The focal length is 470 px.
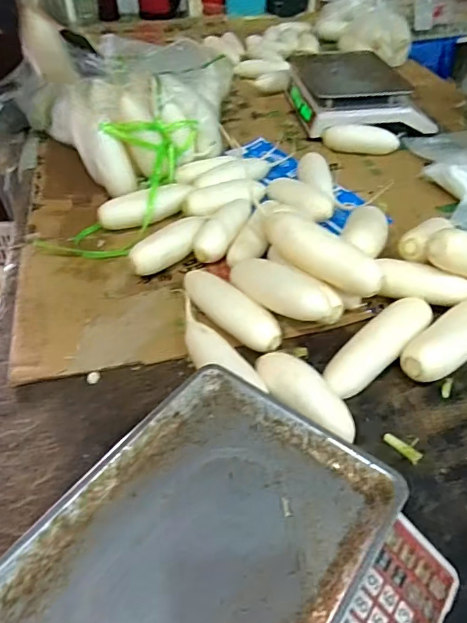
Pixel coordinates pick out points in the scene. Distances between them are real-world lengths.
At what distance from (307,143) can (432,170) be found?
30.4 cm

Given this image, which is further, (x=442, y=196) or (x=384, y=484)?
(x=442, y=196)

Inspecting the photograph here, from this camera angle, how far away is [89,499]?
1.395 feet

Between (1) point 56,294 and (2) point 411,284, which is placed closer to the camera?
(2) point 411,284

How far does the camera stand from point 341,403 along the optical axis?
1.839 feet

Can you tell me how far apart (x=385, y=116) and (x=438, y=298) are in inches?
22.58

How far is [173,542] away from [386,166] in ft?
2.98

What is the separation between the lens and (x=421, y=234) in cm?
70.0

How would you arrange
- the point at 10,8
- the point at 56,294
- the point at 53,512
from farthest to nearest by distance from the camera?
the point at 10,8
the point at 56,294
the point at 53,512

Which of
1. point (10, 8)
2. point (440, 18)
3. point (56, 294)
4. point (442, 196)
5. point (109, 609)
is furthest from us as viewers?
point (440, 18)

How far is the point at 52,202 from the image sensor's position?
3.102ft

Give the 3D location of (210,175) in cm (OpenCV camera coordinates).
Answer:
(-4.5, -27.3, 93.8)

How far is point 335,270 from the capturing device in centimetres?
65.6

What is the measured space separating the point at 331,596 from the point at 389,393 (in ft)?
1.01

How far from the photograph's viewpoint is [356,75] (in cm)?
123.3

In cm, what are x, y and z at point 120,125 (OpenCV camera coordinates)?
(-20.9, -34.2, 86.3)

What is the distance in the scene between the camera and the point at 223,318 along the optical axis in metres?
0.68

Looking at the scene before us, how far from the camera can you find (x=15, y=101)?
3.759 feet

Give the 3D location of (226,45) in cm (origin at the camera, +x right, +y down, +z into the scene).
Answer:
(-2.3, -85.5, 150.8)

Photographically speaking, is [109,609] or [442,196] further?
[442,196]

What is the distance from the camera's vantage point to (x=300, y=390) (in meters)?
0.56

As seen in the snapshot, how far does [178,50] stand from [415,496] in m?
0.99

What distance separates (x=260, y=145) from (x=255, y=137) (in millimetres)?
67
